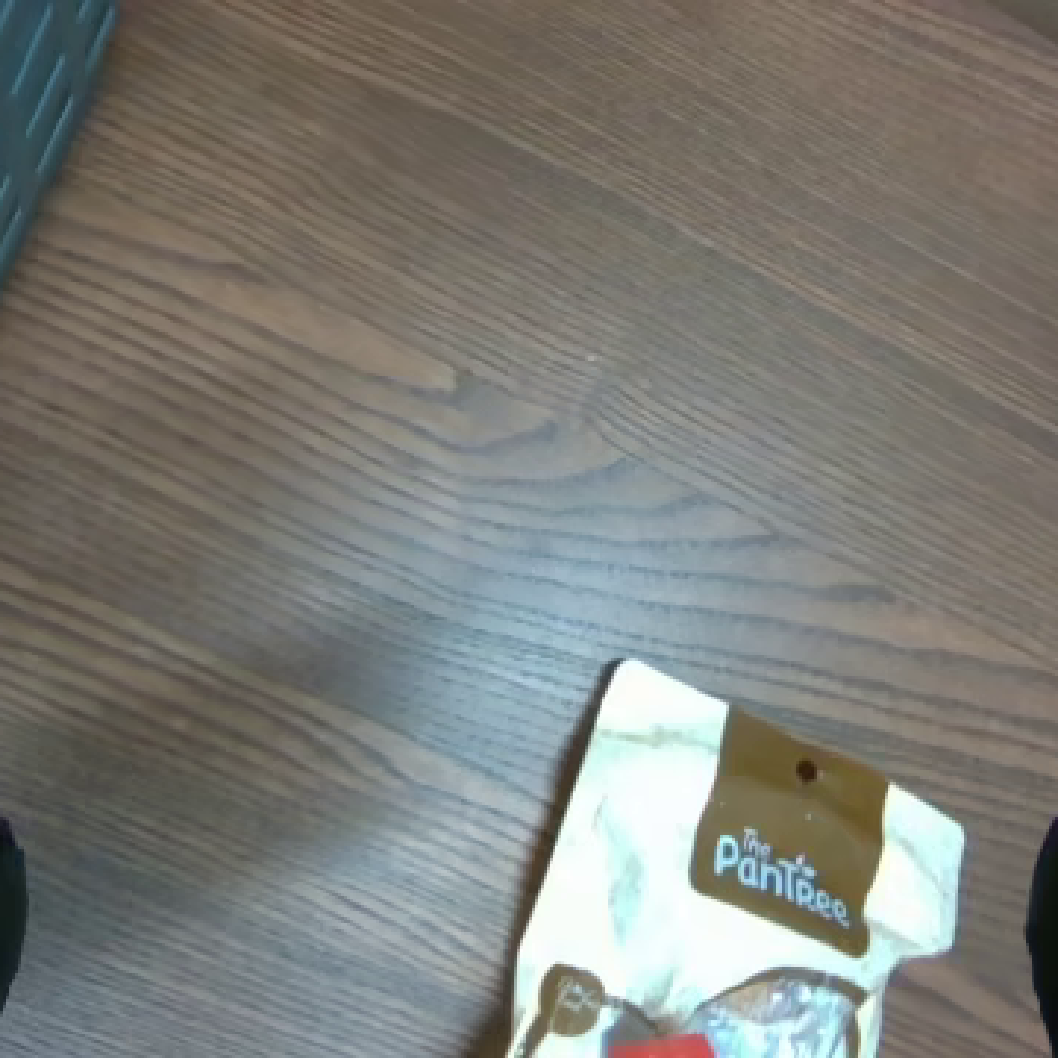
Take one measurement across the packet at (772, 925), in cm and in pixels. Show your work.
True span ~ 12.3 cm
Edges: (554, 853), (894, 966)
Span in pixels = sqrt((894 - 554)**2 + (966 - 853)**2) = 358 px
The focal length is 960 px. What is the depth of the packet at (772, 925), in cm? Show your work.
Depth = focal length * true span / span in pixels = 960 * 12.3 / 358 = 33.0 cm
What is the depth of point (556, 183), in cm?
35.3
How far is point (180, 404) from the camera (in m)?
0.316
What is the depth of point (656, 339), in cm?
35.5
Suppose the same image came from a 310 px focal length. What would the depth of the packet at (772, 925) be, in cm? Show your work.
Depth = focal length * true span / span in pixels = 310 * 12.3 / 358 = 10.7 cm
